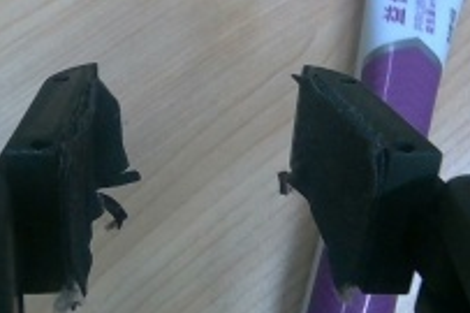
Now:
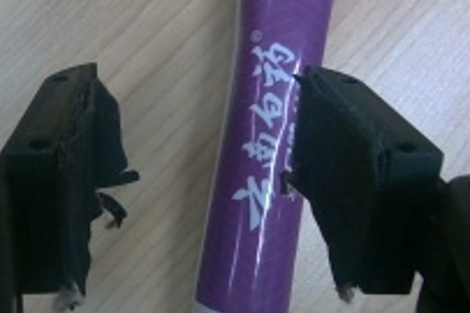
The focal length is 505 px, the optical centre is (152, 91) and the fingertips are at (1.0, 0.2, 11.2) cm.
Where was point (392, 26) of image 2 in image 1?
out of view
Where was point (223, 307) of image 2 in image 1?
out of view
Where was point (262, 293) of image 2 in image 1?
out of view
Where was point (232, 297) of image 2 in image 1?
out of view
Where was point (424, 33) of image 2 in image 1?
out of view
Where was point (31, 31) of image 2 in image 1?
[176, 81]
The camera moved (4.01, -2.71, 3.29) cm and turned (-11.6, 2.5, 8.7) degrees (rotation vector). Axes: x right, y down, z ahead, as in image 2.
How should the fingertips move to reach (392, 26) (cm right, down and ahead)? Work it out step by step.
In image 1: out of view, so can't triangulate
Estimated depth ~ 17.3 cm
Right of the camera = (x - centre x) * depth / focal length = (392 - 152) * 17.3 / 505 = 8.2 cm
Down from the camera = (y - centre y) * depth / focal length = (26 - 91) * 17.3 / 505 = -2.2 cm
From the fingertips = (right, down, depth) - fingertips = (8.2, -2.2, 17.3) - (1.0, 0.2, 11.2) = (7.2, -2.4, 6.1) cm
Between the fingers? no
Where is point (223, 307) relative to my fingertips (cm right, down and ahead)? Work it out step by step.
In image 1: out of view, so can't triangulate
Estimated depth ~ 14.4 cm
Right of the camera = (x - centre x) * depth / focal length = (223 - 152) * 14.4 / 505 = 2.0 cm
Down from the camera = (y - centre y) * depth / focal length = (307 - 91) * 14.4 / 505 = 6.2 cm
From the fingertips = (right, down, depth) - fingertips = (2.0, 6.2, 14.4) - (1.0, 0.2, 11.2) = (1.0, 6.0, 3.2) cm
Between the fingers? no
